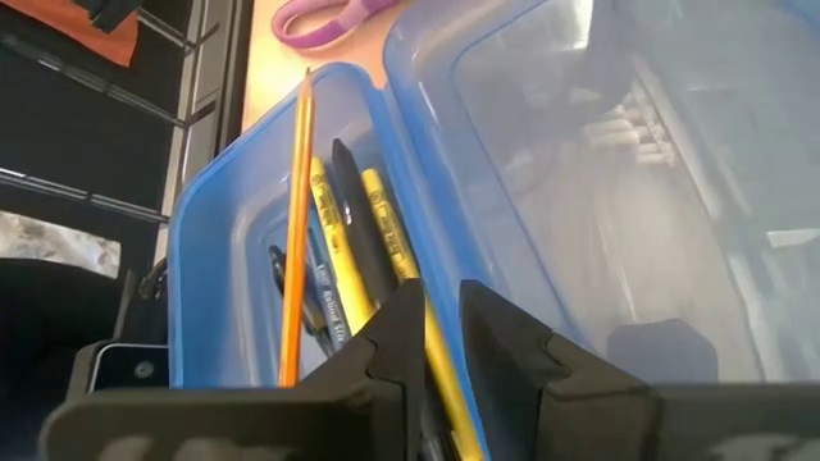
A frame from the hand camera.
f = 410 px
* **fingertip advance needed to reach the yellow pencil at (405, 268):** 5 centimetres
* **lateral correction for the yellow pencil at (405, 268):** Left
